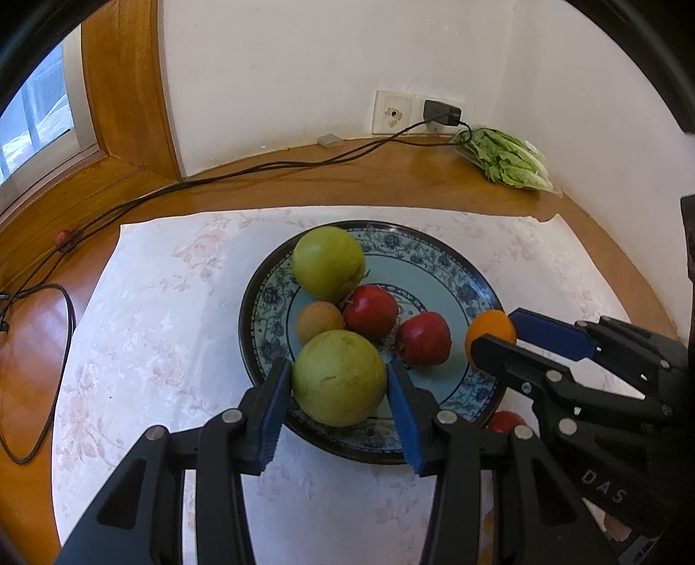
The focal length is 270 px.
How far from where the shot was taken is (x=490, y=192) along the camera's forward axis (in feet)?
1.118

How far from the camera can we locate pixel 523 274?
8.71 inches

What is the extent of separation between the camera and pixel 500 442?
0.065 metres

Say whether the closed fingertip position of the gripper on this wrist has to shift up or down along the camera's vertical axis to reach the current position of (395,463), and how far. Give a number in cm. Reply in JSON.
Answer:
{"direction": "down", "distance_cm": 4.2}

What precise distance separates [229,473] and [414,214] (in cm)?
27.0

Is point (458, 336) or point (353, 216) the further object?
point (353, 216)

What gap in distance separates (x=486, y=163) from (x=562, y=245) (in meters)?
0.203

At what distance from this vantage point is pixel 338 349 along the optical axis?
109mm

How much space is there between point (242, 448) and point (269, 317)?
99 millimetres

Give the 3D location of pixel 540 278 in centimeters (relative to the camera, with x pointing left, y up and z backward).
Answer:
(-21.1, 2.0, -22.0)

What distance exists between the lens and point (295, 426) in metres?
0.113

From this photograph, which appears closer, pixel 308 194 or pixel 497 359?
pixel 497 359

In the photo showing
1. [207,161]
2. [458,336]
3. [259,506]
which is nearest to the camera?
[259,506]

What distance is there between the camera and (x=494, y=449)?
6.3 centimetres

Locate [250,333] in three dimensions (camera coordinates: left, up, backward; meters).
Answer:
(0.049, -0.021, -0.144)

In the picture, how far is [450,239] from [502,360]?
0.544ft

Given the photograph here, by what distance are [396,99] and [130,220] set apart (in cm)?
46.6

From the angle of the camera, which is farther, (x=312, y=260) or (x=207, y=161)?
(x=207, y=161)

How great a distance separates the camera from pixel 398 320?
0.565 ft

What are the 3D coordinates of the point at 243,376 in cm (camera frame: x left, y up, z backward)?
(5.5, -4.6, -14.4)

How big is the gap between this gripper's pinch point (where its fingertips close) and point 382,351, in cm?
3.7

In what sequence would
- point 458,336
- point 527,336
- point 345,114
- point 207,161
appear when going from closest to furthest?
1. point 527,336
2. point 458,336
3. point 207,161
4. point 345,114

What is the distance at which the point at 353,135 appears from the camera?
1.336 feet

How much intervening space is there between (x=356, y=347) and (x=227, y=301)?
4.23 inches

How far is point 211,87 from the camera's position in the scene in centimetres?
23.3

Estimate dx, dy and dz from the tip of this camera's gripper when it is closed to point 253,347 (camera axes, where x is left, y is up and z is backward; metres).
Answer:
(0.046, 0.007, -0.009)

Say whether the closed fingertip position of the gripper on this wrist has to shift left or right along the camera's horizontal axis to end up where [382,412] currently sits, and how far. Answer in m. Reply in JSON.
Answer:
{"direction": "right", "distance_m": 0.024}
